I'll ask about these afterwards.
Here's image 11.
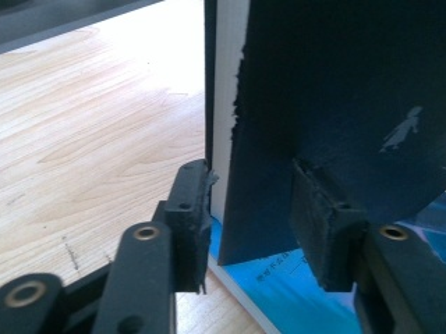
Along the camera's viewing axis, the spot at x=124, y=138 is 28.5 cm out.
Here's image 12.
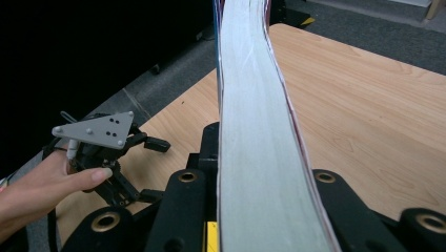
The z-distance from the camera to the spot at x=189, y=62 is 156.8 cm.
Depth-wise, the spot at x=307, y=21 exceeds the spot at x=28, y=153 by 25.4 cm.
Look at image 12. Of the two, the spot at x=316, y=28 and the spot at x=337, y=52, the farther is the spot at x=316, y=28.
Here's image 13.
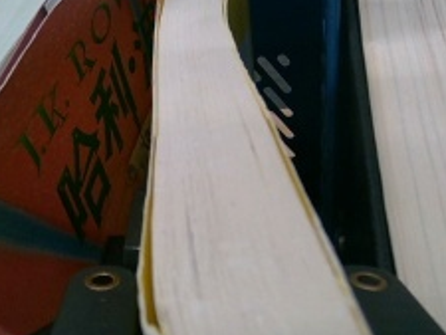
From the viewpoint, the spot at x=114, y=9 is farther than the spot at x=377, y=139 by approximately 2.3 cm.
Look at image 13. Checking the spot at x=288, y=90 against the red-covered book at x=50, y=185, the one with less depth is the red-covered book at x=50, y=185.
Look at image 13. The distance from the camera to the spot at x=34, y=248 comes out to 7.4 cm.
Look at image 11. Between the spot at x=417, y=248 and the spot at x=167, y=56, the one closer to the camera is the spot at x=417, y=248.
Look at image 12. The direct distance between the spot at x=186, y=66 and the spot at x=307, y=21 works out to 84.0 cm.
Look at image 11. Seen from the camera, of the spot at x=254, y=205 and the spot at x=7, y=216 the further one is the spot at x=7, y=216.
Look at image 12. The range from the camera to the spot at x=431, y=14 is 116.7 cm.
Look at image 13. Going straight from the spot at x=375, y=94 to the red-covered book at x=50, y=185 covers 7.5 cm.
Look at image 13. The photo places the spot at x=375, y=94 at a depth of 10.3 cm.
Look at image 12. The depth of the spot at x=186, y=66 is 154.9 cm.
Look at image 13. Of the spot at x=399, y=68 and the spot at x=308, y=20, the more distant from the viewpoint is the spot at x=308, y=20.
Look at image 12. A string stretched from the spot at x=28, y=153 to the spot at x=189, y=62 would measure 106.0 cm.
